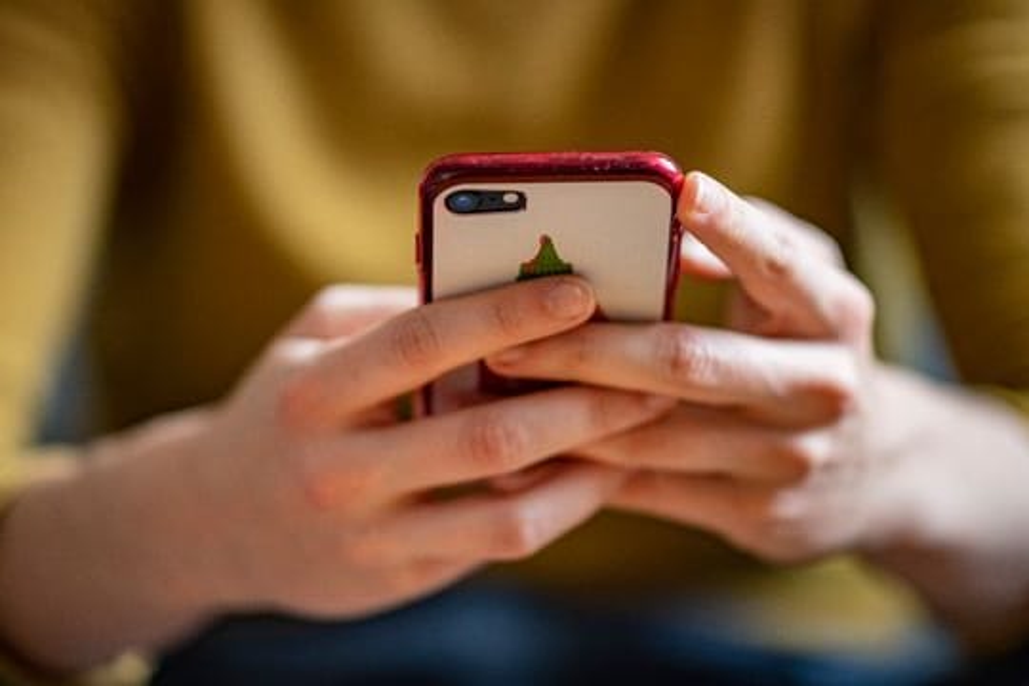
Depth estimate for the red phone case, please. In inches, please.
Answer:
20.3
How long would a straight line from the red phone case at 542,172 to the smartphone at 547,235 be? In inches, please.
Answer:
0.8
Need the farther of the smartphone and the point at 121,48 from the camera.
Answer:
point at 121,48
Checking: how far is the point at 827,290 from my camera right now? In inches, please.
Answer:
22.9
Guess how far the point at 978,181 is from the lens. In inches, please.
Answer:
25.2
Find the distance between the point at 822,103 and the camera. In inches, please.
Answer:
27.1
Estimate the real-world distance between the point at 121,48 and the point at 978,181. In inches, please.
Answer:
11.9
